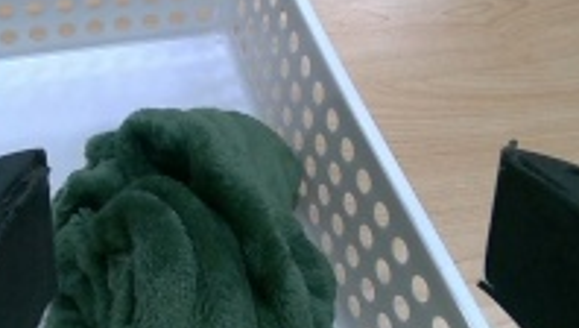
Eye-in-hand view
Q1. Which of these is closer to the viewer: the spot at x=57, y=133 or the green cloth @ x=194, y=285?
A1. The green cloth @ x=194, y=285.

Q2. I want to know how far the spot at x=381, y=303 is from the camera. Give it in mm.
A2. 231 millimetres.

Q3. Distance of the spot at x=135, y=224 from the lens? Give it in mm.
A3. 162 millimetres.

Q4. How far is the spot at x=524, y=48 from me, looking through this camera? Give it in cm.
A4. 38.6 centimetres.

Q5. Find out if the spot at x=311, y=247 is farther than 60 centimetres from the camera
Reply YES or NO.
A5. NO.

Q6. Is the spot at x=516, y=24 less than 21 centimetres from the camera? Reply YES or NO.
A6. NO.

